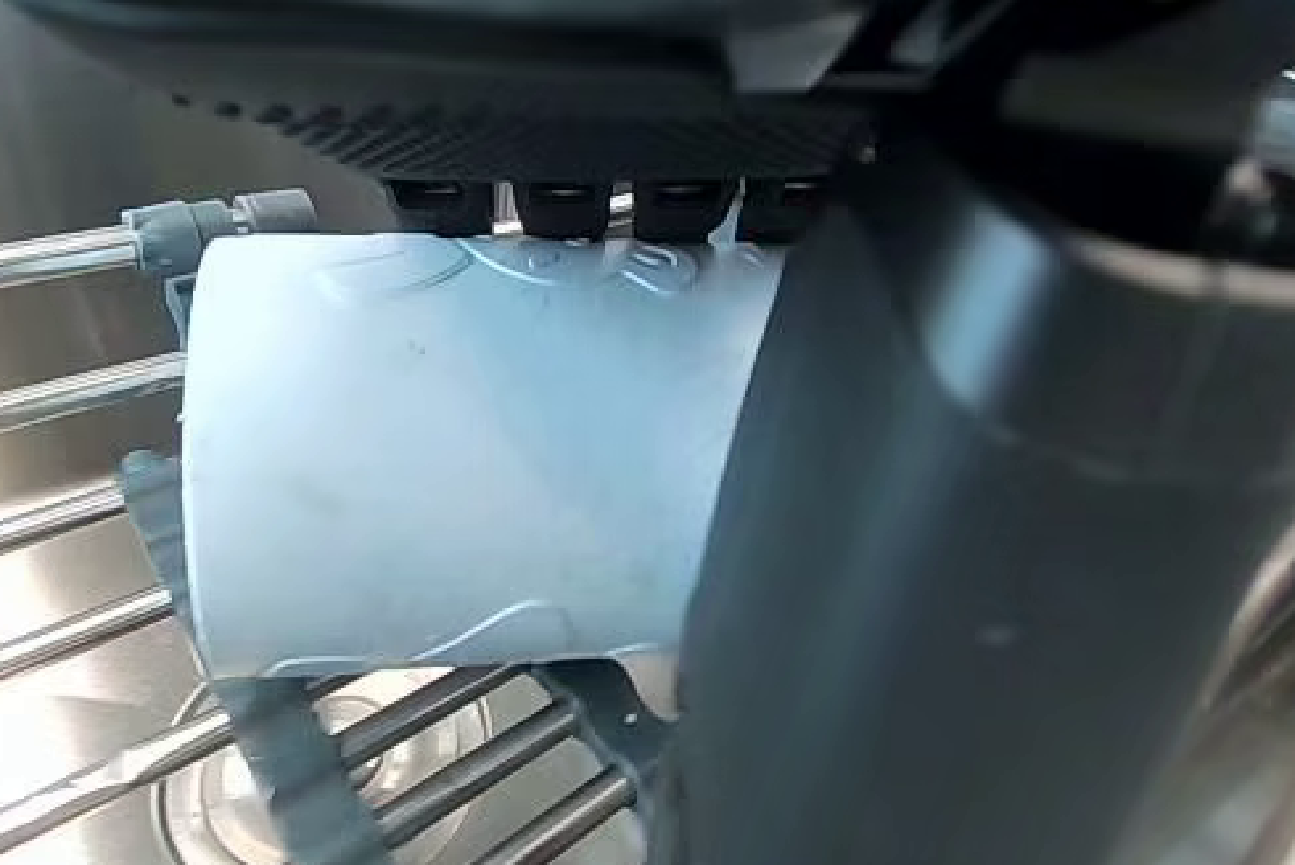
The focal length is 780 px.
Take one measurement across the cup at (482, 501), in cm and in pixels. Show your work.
True span: about 4.8 cm
Edges: (482, 239), (482, 665)
Apparent span = 665 - 239 = 426 px
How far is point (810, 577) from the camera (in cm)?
5.5
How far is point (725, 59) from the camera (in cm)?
5.2
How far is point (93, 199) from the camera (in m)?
0.27
